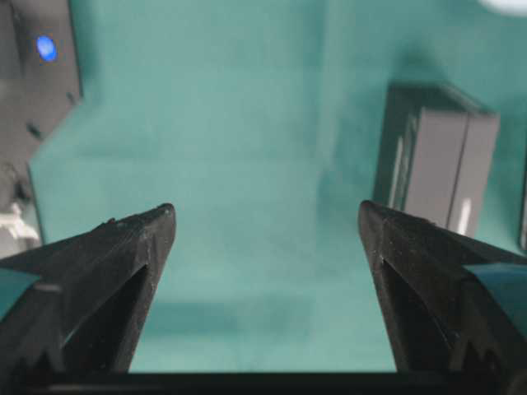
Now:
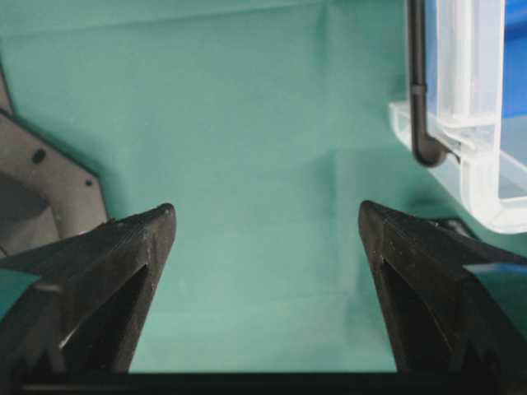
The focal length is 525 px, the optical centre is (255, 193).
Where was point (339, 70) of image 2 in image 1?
out of view
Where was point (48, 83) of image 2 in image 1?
out of view
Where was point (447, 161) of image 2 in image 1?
out of view
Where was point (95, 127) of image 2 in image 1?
out of view
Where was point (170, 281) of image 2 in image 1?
[135, 124]
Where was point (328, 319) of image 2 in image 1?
[300, 188]
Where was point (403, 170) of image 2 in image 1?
[398, 24]
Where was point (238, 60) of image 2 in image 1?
out of view
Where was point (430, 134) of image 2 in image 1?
out of view
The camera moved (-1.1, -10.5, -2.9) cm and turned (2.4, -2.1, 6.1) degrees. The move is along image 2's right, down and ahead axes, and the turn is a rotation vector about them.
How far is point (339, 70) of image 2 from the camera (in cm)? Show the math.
Same point in image 1: out of view, so can't triangulate
Estimated depth ≈ 39.6 cm
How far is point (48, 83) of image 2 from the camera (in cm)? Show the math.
Same point in image 1: out of view, so can't triangulate
Estimated depth ≈ 38.9 cm
